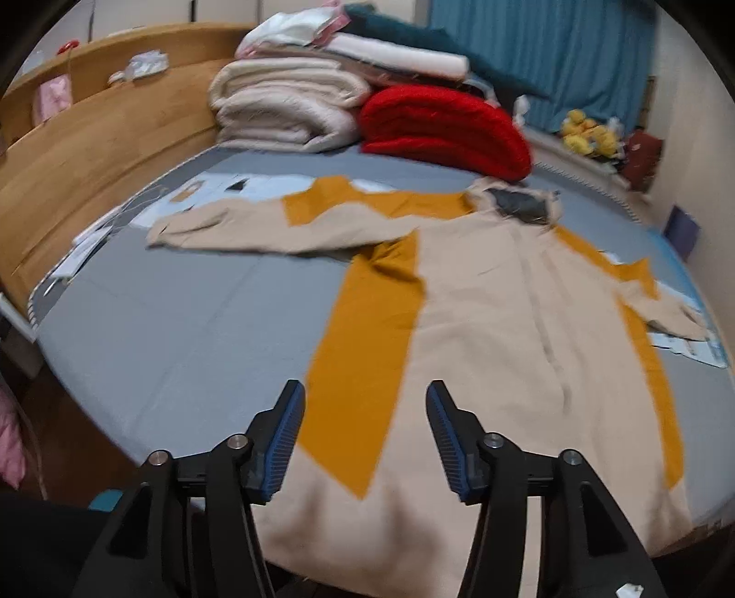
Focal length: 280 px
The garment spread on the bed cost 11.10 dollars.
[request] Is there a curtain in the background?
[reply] Yes, a blue curtain hangs at the back.
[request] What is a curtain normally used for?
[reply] It is used to cover a window for privacy or to block light.
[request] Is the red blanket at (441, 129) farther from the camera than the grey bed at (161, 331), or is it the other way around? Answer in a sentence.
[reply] In this photo, of the red blanket at (441, 129) and the grey bed at (161, 331), the more distant one is the red blanket.
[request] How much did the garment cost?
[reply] The garment cost 11.10 dollars.
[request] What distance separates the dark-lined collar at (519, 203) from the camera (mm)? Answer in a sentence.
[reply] Seen from the camera, the dark-lined collar at (519, 203) lies at a depth of 579 millimeters.
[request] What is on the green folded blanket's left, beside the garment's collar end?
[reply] The puffy folded blanket there is red; cream bedding is on its left.
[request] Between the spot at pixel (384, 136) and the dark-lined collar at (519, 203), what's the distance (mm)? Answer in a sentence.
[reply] A straight line from the spot at pixel (384, 136) to the dark-lined collar at (519, 203) would be 481 millimeters long.
